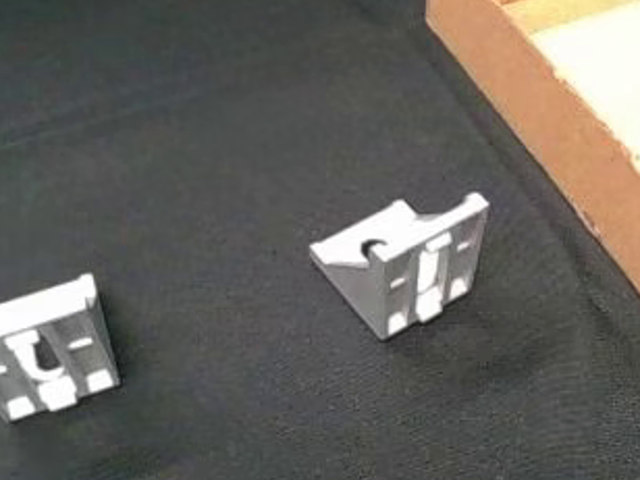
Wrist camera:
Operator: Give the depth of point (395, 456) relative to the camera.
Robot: 22 centimeters.
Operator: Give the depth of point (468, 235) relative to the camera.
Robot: 23 centimeters.
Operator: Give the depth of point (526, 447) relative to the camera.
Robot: 22 centimeters.
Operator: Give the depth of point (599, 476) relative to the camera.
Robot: 21 centimeters.
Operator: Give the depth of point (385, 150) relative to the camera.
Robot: 29 centimeters.
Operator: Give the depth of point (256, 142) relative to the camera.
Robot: 29 centimeters.
